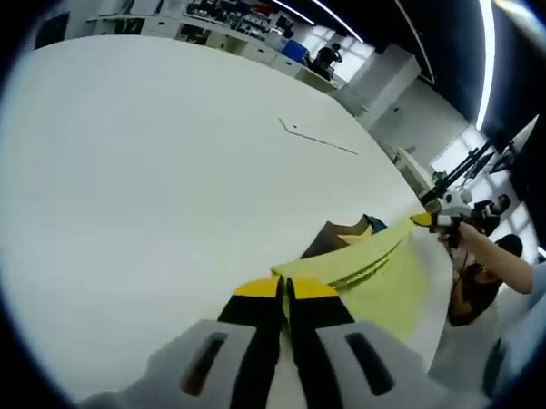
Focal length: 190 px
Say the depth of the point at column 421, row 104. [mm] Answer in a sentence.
The z-distance from the camera to the point at column 421, row 104 is 3173mm.
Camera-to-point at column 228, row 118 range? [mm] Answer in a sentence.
The point at column 228, row 118 appears at a camera distance of 292mm.
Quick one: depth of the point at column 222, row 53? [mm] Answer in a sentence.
Looking through the camera, the point at column 222, row 53 is about 559mm away.
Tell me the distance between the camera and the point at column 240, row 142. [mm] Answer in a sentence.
The z-distance from the camera to the point at column 240, row 142 is 267mm.
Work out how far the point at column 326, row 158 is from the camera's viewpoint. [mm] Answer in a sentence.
The point at column 326, row 158 has a depth from the camera of 380mm.
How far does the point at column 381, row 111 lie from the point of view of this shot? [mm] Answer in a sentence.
From where the picture was taken, the point at column 381, row 111 is about 3470mm away.
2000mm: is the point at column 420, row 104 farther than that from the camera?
yep
